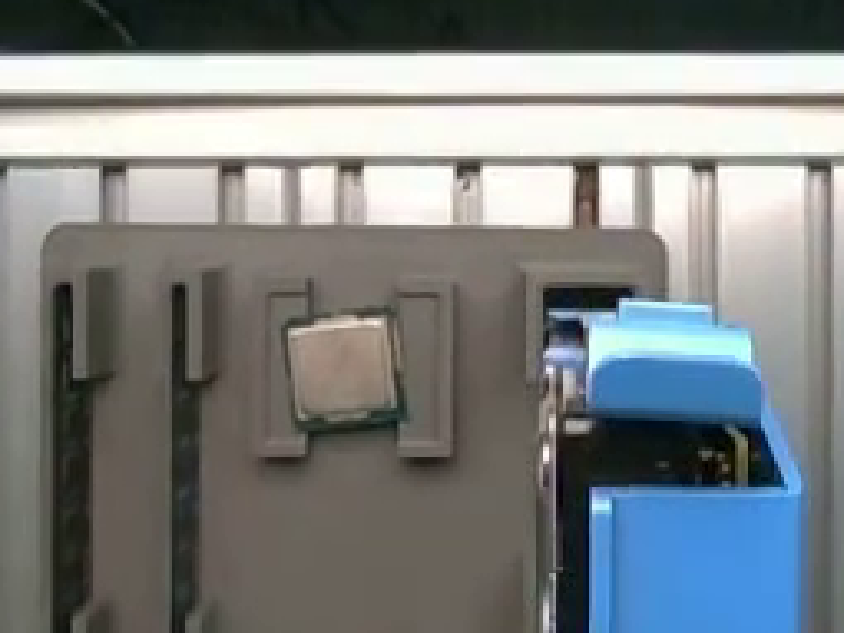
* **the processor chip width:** 35 mm
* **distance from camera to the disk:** 115 mm
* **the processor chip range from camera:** 423 mm
